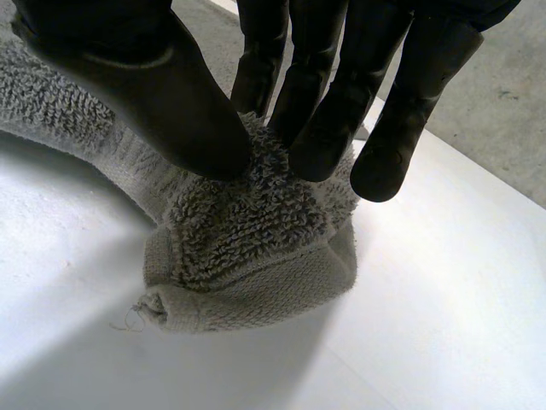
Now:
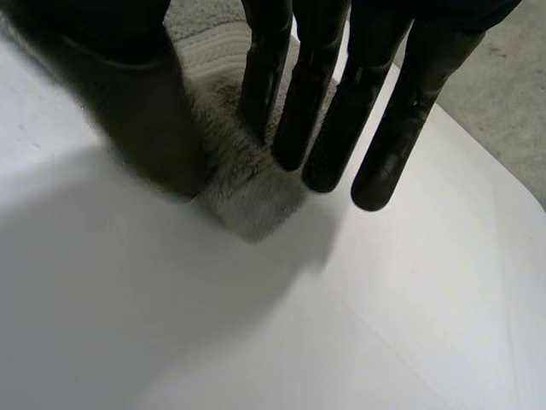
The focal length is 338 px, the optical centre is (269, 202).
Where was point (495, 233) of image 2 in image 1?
[542, 289]
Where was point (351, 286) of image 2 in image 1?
[393, 383]
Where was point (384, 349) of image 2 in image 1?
out of view
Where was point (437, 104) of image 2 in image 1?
[455, 149]
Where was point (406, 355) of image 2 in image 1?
out of view
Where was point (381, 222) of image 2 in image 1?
[416, 300]
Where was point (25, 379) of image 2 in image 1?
out of view
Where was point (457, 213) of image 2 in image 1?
[496, 272]
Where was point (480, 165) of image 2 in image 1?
[512, 209]
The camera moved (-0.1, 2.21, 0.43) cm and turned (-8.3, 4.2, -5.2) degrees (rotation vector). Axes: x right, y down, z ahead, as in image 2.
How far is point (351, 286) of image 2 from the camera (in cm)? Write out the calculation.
Same point in image 1: (393, 383)
Lens distortion: small
With the camera's turn undone = (393, 383) rotated by (8.3, -4.2, 5.2) degrees = (345, 329)
Parallax in y = 329 - 286 = 43 px
Pixels from centre = 329 - 202 = 127 px
Depth = (focal length * move down - pixels from centre * move ahead) / parallax = (338 * 2.21 - 127 * 0.43) / 43 = (746.98 - 54.61) / 43 = 692.37 / 43 = 16.1 cm
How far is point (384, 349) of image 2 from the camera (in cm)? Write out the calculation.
Same point in image 1: out of view, so can't triangulate
Estimated depth: about 14.0 cm
